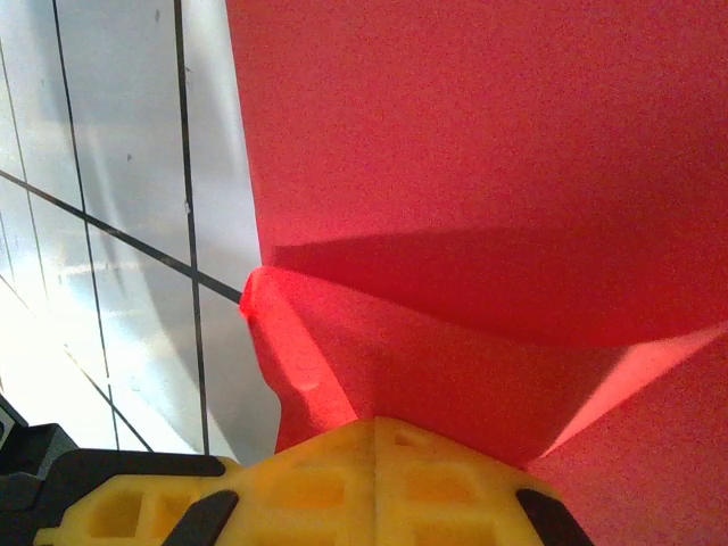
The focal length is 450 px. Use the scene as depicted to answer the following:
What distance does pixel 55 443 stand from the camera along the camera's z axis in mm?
136

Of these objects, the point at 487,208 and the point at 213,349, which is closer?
the point at 487,208

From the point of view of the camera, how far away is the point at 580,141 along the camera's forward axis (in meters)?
0.06

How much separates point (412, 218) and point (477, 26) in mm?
30

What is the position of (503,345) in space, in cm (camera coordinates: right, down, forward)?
(2.2, 1.1, 7.0)

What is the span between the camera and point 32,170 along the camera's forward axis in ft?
0.81

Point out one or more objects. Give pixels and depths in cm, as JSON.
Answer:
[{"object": "paper", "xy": [478, 171], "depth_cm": 6.8}]

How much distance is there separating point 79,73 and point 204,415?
0.14 m

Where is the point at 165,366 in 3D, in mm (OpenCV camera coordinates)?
(-76, 34, 171)

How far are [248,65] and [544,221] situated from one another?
0.245ft

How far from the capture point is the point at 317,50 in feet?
0.28

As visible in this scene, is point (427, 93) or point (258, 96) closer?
point (427, 93)

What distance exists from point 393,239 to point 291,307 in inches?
1.41

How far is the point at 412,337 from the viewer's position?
8.3 cm

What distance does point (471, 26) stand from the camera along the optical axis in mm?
64

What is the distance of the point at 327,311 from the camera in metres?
0.10

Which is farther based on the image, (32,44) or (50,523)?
(32,44)

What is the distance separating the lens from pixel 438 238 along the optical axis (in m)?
0.07
